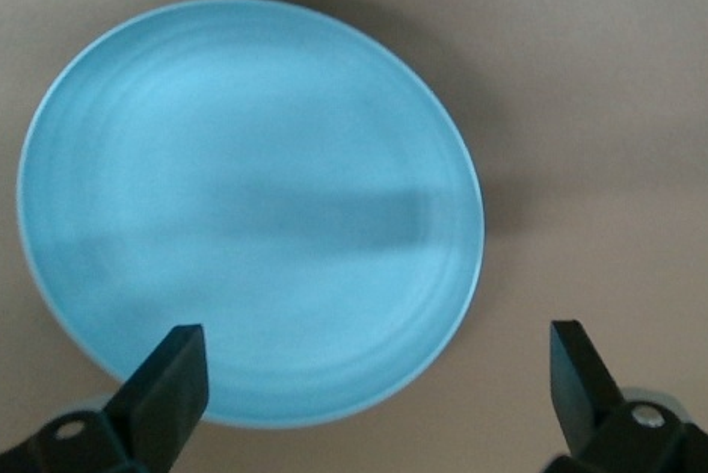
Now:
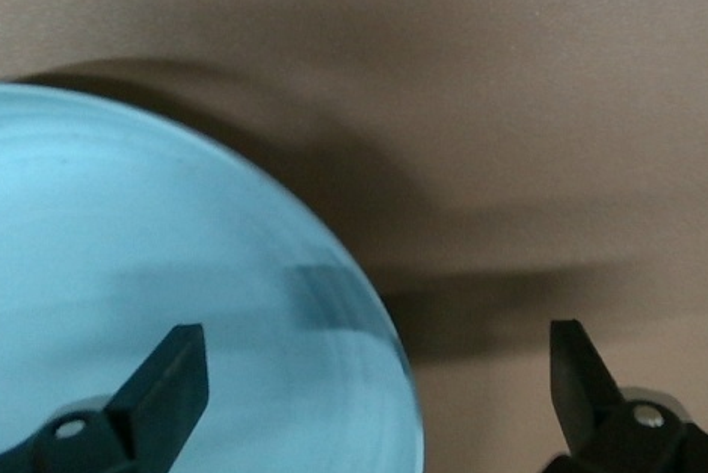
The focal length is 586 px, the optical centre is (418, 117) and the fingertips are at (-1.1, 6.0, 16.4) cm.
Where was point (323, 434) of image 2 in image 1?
[407, 259]
